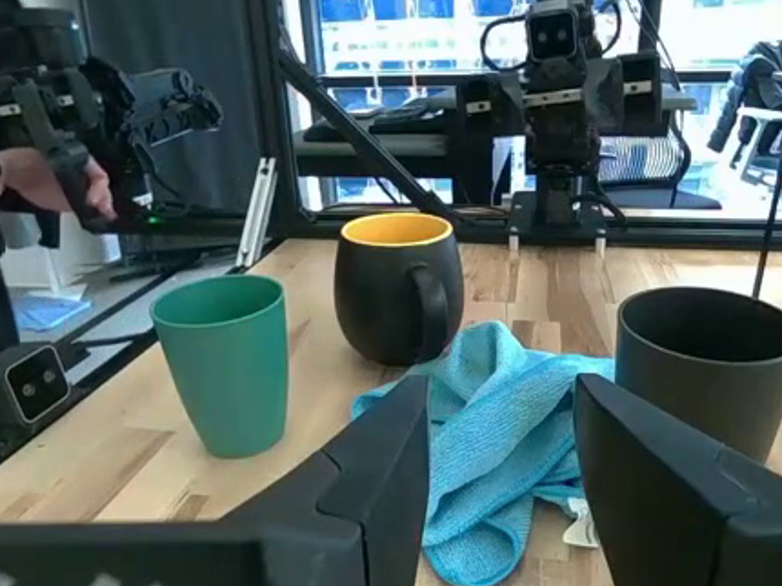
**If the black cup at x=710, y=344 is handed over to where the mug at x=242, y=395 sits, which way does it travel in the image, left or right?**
Left

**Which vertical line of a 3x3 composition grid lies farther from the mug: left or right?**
Right

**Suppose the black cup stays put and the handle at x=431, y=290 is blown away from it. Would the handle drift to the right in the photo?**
No

